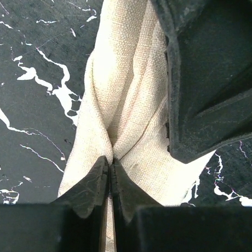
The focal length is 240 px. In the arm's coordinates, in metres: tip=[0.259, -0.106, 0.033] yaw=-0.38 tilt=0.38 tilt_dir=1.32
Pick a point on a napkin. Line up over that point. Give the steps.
Napkin: at (126, 82)
Where the gripper would land: (111, 145)
Error right in the picture ≈ 0.010 m
Error up in the picture ≈ 0.048 m
Picture right, in the arm's axes = (cos(yaw), sin(yaw)) = (cos(-0.38), sin(-0.38)) = (0.929, -0.371)
Picture up, in the arm's axes = (-sin(yaw), cos(yaw)) = (0.371, 0.929)
Move = error right · picture right + error up · picture up = 0.010 · (0.929, -0.371) + 0.048 · (0.371, 0.929) = (0.027, 0.041) m
Target = tip + move = (0.259, -0.106) + (0.027, 0.041) = (0.286, -0.065) m
Distance to move = √(0.027² + 0.041²) = 0.049 m
Lined up already (within 0.02 m)? 0.049 ≥ 0.02, so no
